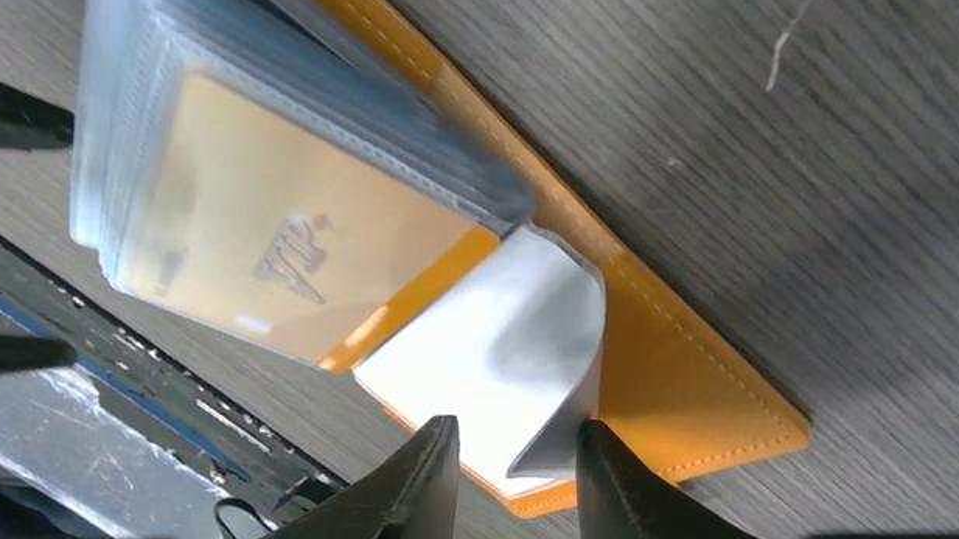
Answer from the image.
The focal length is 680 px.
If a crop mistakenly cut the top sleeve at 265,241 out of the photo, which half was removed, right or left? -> left
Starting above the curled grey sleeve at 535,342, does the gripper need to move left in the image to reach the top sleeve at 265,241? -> yes
